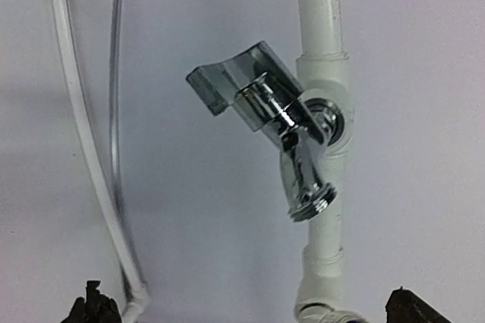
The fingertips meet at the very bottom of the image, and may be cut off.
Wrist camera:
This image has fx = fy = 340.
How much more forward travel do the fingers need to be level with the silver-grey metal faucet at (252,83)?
2.7 in ahead.
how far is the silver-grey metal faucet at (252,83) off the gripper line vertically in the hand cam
Nudge it 1.9 in up.
